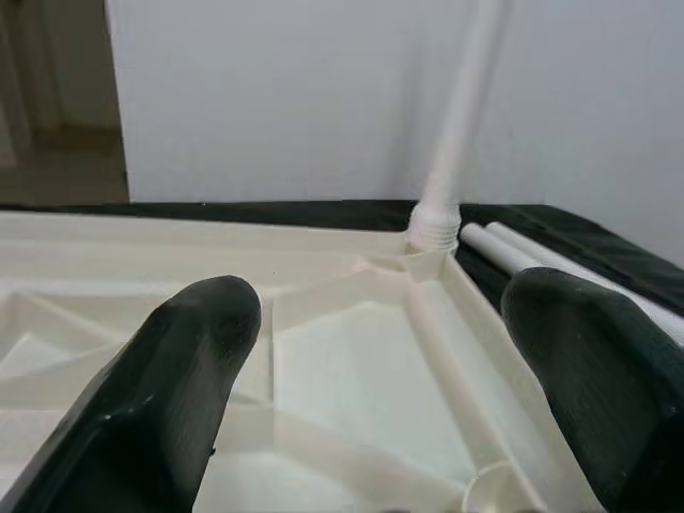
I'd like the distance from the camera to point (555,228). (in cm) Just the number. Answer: 54.0
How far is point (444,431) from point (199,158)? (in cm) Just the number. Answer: 41.3
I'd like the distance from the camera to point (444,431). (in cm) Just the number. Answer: 21.7
